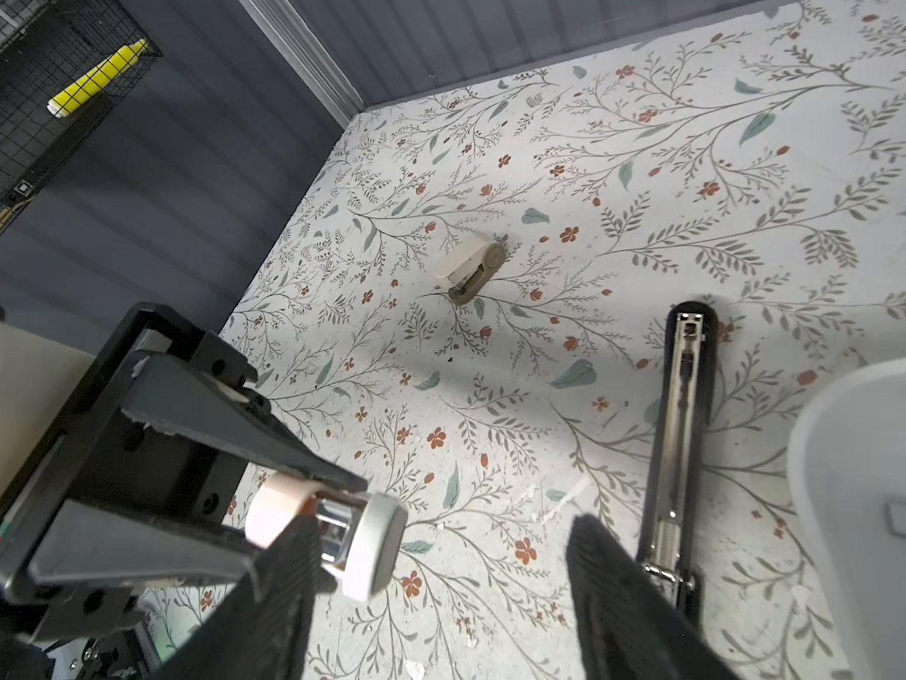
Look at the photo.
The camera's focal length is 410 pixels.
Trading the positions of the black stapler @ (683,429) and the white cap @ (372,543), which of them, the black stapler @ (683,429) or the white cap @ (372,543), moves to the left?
the black stapler
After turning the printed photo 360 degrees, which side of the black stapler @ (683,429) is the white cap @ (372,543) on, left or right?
left
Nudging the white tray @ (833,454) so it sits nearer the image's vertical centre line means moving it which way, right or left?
left
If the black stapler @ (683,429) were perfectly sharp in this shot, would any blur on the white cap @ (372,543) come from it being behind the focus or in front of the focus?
in front of the focus
